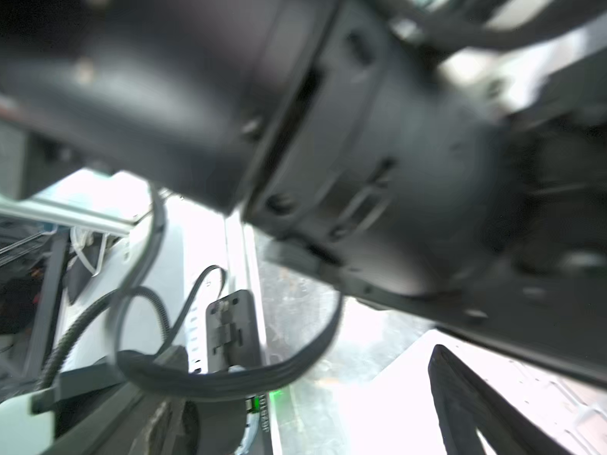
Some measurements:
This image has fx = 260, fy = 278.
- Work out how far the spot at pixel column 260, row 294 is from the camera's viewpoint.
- 27.4 cm
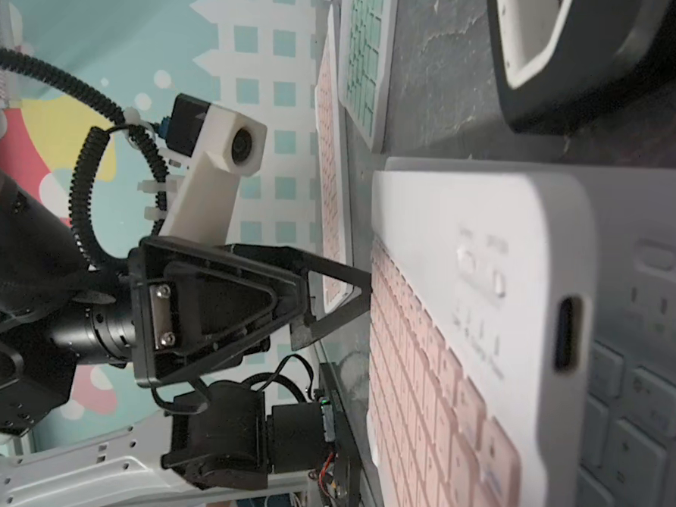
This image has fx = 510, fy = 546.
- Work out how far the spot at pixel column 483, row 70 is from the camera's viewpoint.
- 18.3 cm
